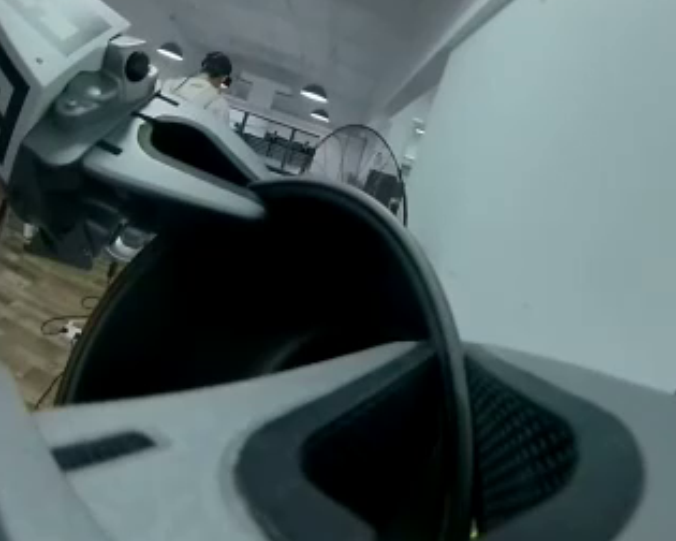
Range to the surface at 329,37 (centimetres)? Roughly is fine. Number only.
399

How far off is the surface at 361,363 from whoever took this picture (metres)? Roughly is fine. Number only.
0.10

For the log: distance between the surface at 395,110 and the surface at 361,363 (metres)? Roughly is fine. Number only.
4.24

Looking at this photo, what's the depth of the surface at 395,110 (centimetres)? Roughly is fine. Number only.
376

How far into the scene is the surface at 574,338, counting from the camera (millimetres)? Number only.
430

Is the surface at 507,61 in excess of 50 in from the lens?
no

